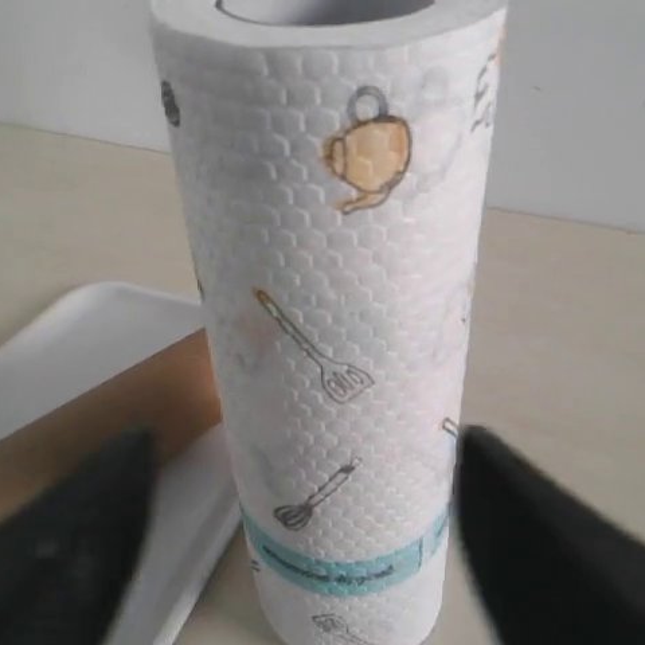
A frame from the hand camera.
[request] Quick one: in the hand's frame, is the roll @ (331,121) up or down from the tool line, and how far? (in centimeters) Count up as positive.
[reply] 6
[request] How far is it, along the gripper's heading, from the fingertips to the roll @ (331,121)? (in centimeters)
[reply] 3
